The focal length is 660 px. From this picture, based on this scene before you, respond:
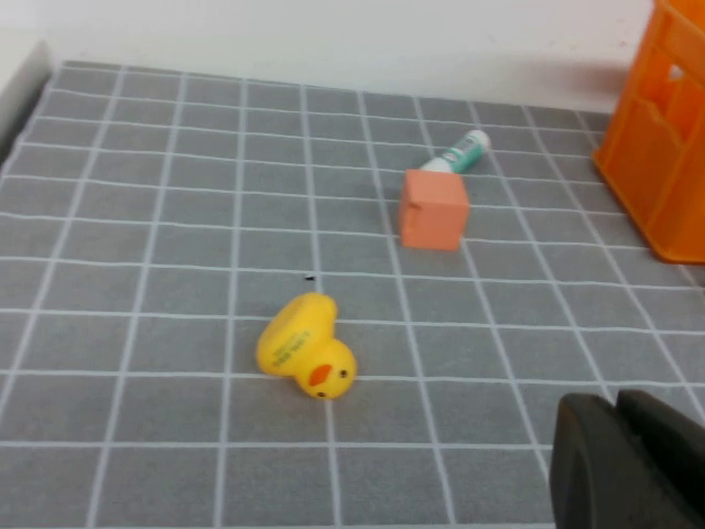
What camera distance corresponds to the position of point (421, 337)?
1.221 ft

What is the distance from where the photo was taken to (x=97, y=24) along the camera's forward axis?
0.569 metres

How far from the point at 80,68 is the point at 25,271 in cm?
26.0

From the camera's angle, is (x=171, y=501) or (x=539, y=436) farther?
(x=539, y=436)

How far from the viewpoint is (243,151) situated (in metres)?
0.498

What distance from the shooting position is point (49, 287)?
366mm

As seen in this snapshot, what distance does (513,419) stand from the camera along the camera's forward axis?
0.338 m

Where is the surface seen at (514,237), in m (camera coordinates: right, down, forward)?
(0.114, -0.025, 0.458)

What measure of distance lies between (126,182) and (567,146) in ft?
1.175

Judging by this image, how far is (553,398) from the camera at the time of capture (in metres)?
0.352

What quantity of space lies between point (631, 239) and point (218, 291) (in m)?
0.292

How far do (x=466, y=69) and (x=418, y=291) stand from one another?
283 mm

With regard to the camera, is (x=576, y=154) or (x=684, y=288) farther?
(x=576, y=154)

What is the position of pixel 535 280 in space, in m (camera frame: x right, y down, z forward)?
(0.119, 0.005, 0.425)

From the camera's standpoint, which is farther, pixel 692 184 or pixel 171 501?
pixel 692 184

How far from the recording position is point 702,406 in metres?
0.361

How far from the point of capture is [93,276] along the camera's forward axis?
0.376 meters

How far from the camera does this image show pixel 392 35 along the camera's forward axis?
578mm

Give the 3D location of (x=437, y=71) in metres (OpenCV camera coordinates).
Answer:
(0.080, -0.181, 0.599)

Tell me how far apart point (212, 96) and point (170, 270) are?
8.78 inches

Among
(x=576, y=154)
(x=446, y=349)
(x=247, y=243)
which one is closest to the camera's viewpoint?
(x=446, y=349)

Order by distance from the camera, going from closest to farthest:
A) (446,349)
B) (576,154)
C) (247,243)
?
(446,349) → (247,243) → (576,154)

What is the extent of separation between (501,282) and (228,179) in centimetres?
20.0
